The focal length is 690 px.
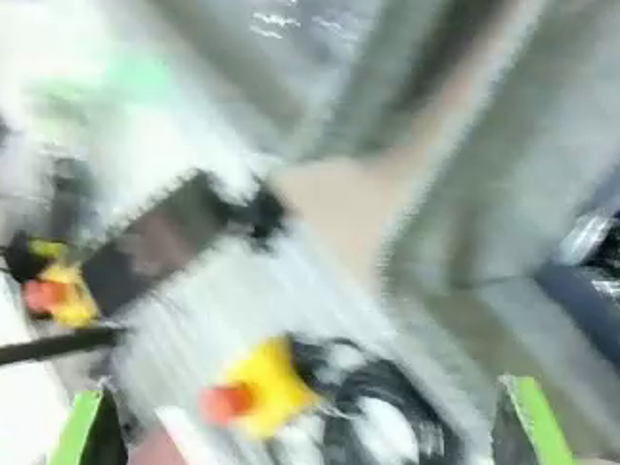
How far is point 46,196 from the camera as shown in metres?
0.936

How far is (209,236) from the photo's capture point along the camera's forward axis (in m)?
0.613

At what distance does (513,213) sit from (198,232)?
34.9cm

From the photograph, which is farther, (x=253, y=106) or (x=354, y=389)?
(x=354, y=389)

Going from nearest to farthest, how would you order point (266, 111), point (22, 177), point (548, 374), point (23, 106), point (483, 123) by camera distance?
1. point (483, 123)
2. point (548, 374)
3. point (266, 111)
4. point (23, 106)
5. point (22, 177)

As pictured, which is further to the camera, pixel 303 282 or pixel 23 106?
pixel 23 106

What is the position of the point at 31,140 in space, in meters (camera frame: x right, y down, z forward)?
(-0.376, -0.124, 0.876)

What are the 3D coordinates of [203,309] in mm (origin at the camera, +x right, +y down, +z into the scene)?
(-115, 83, 741)

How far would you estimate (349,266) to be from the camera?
1.393 feet

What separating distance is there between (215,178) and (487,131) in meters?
0.375

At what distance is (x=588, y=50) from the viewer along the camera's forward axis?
0.284m

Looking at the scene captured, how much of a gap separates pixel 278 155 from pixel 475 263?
113mm

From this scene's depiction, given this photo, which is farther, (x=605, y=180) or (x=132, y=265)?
(x=132, y=265)

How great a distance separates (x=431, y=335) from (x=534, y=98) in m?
0.117

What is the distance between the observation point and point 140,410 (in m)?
0.859

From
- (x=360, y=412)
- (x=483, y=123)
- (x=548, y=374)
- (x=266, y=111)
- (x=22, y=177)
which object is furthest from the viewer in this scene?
(x=22, y=177)

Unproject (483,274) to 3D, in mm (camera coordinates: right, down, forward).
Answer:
(88, 22, 344)

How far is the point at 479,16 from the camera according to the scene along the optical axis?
341 mm

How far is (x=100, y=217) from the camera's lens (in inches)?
34.47

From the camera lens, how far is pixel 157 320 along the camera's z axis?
807 millimetres

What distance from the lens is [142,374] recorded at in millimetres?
846

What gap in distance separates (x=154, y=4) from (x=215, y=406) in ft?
1.236

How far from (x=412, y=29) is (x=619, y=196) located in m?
0.122
